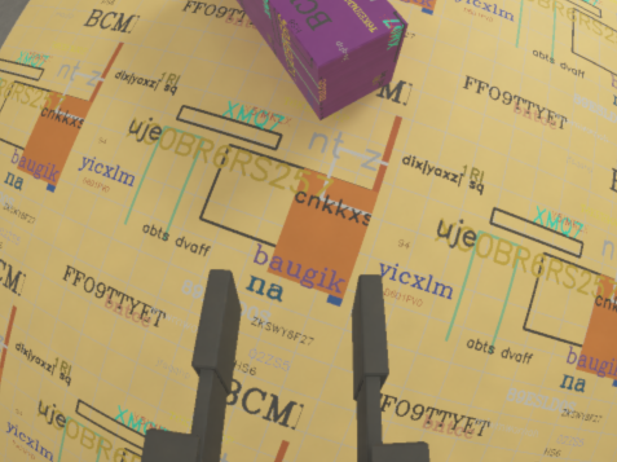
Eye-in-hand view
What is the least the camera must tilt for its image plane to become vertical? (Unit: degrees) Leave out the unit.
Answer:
82
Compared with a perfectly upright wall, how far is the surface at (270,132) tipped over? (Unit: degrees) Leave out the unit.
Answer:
90
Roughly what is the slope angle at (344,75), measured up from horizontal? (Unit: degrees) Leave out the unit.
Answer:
90
